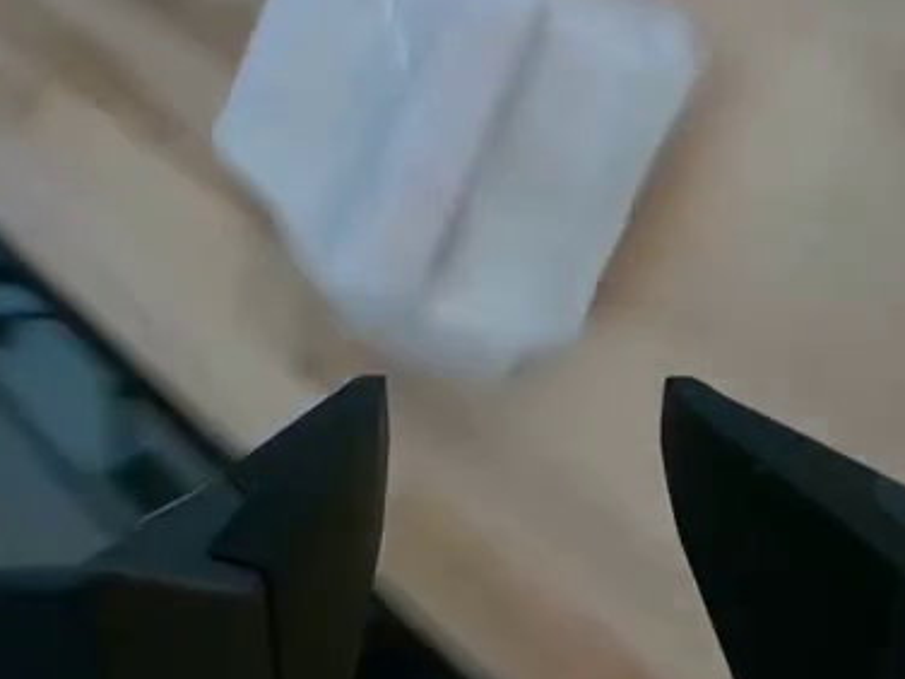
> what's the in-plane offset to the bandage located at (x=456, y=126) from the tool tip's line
Left 0.4 inches, up 1.1 inches
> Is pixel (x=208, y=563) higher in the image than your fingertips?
Nope
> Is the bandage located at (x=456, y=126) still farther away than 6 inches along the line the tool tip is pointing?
Nope
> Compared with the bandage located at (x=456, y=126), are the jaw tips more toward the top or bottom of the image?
Bottom
